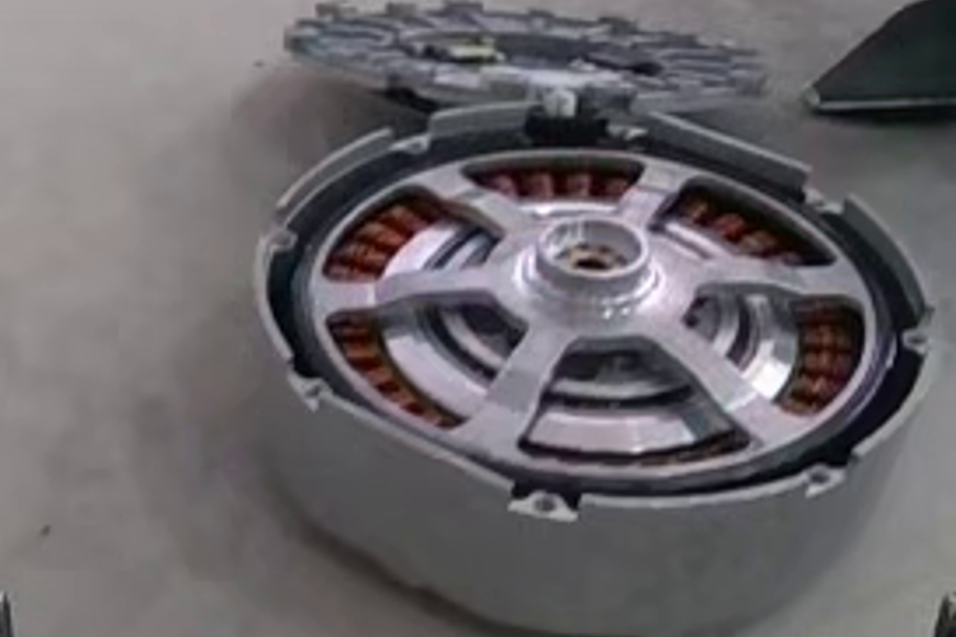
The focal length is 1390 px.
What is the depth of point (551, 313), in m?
0.189
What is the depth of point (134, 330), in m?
0.221
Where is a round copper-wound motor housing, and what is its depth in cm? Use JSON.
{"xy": [607, 372], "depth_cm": 18.5}
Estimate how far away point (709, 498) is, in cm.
16.3
